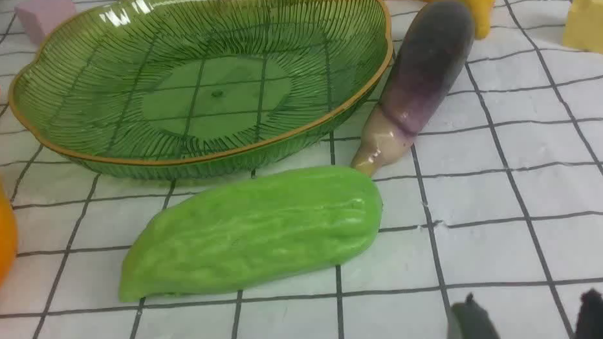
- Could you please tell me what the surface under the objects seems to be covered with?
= It seems to be covered with a fabric cloth.
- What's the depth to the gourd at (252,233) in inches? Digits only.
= 10.1
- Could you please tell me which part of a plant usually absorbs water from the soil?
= The roots usually absorb water from the soil.
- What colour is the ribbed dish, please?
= Green, with a golden-brown rim
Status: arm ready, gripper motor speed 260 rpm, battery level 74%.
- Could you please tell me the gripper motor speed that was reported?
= The reported gripper motor speed is 260 rpm.
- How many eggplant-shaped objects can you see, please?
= There is one eggplant-shaped object.
